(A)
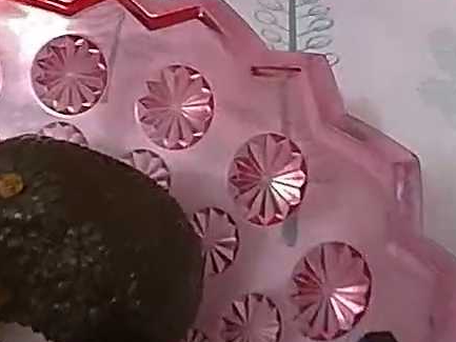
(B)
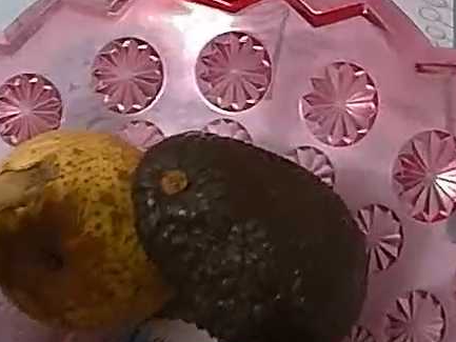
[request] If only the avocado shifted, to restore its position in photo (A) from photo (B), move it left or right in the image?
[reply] left
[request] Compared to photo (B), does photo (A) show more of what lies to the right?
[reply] yes
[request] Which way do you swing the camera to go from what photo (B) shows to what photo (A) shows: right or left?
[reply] right
